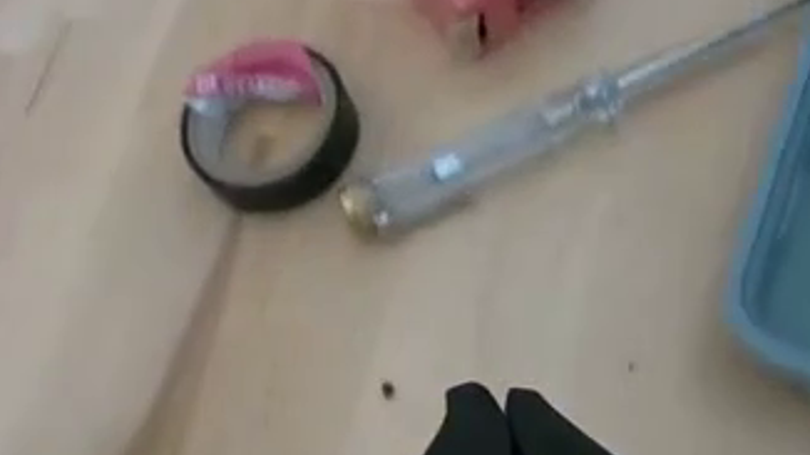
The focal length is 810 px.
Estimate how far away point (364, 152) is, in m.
0.202
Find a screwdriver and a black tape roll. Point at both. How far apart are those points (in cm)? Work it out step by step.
Screwdriver: at (416, 192), depth: about 19.0 cm
Black tape roll: at (272, 197), depth: about 19.2 cm
Gap in the image plane: about 3.4 cm
Depth gap = 19.2 - 19.0 = 0.2 cm
Straight-line distance = sqrt(gap in the image plane^2 + depth gap^2) = sqrt(3.4^2 + 0.2^2) = 3.4 cm
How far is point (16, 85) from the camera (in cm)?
22.8
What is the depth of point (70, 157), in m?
0.216
